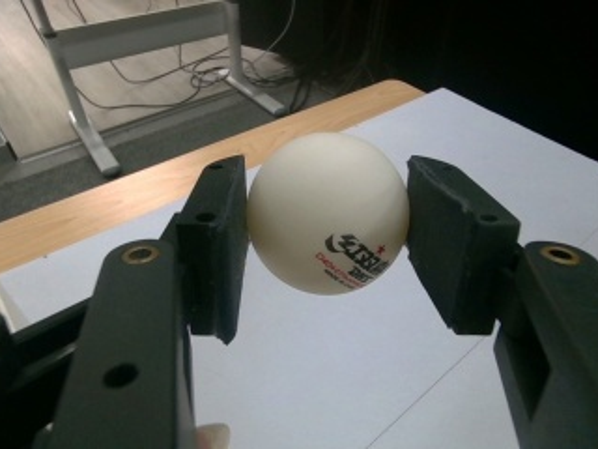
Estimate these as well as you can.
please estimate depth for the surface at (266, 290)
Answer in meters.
0.356 m.
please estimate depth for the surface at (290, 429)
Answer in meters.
0.274 m.
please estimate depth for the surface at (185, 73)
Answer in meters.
2.234 m.
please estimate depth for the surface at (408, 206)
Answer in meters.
0.113 m.
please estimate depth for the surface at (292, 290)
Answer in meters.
0.357 m.
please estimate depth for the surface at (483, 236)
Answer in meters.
0.081 m.
